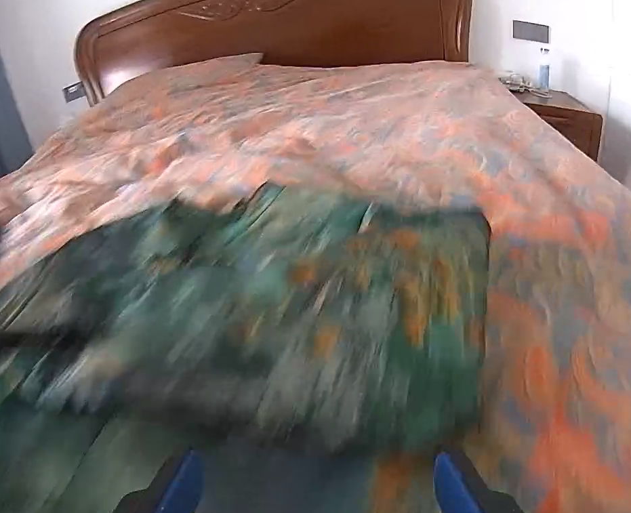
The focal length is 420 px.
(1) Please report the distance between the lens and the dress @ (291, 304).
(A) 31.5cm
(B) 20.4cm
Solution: A
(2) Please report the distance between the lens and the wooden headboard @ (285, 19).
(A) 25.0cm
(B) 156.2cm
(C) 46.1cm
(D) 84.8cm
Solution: B
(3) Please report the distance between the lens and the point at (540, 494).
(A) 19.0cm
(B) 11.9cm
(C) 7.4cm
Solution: A
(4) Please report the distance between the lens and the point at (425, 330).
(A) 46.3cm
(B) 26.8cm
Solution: B
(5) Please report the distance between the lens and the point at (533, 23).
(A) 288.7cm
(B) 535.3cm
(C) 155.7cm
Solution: C
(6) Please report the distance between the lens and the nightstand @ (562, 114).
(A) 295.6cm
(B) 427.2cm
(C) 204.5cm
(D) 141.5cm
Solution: D
